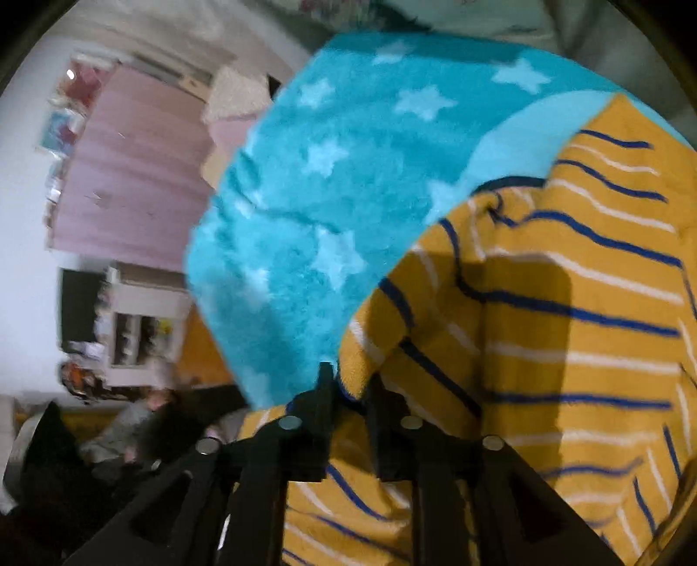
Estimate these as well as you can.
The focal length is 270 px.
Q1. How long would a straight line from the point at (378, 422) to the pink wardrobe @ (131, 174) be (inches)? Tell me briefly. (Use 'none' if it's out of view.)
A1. That's roughly 66.8 inches.

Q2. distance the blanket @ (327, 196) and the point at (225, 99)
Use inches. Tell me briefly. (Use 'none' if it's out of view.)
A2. I get 36.0 inches.

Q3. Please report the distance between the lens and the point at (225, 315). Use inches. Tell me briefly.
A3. Its depth is about 11.9 inches.

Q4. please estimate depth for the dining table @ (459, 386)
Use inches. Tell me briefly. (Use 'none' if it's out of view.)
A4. none

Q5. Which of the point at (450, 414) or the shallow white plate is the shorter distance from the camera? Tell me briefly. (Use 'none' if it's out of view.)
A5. none

